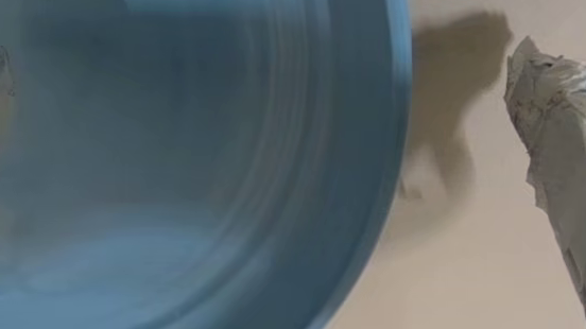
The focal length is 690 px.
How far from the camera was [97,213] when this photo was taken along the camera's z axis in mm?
191

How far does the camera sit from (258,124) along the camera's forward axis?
0.172 metres

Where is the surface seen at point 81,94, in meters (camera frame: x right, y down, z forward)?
(-0.056, -0.018, 0.176)

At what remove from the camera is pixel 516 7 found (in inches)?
6.56

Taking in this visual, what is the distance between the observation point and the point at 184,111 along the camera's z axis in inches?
7.00

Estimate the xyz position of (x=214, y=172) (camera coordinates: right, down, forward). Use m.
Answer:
(-0.021, 0.002, 0.183)

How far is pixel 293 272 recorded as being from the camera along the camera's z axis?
170mm

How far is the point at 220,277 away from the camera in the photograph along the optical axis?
184 mm

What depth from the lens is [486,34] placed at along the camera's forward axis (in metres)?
0.171

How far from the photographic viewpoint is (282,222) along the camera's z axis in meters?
0.173

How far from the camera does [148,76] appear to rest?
0.569 feet

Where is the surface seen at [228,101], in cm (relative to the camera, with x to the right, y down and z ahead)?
(-1.7, -1.6, 17.4)

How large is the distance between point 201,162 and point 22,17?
2.35 inches
